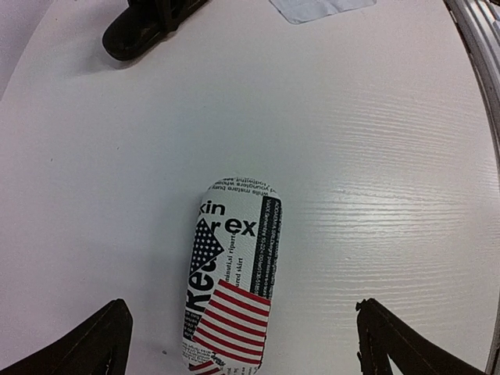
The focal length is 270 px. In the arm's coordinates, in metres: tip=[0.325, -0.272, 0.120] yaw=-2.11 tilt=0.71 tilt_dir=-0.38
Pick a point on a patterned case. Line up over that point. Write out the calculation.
Patterned case: at (233, 289)
Spot straight below the gripper: (258, 291)
Offset right in the image ~ -0.017 m
Offset up in the image ~ 0.001 m
Image right, in the arm's axes = (cos(yaw), sin(yaw)) = (cos(-2.11), sin(-2.11)) = (-0.513, -0.858)
Image up, in the arm's axes = (-sin(yaw), cos(yaw)) = (0.858, -0.513)
Move = offset right * image right + offset up * image up = -0.017 * (-0.513, -0.858) + 0.001 * (0.858, -0.513) = (0.010, 0.014) m
New position = tip + move = (0.325, -0.272) + (0.010, 0.014) = (0.335, -0.258) m
Length of the move = sqrt(0.010**2 + 0.014**2) = 0.017 m
Lined up already (within 0.02 m)? 0.017 < 0.02, so yes
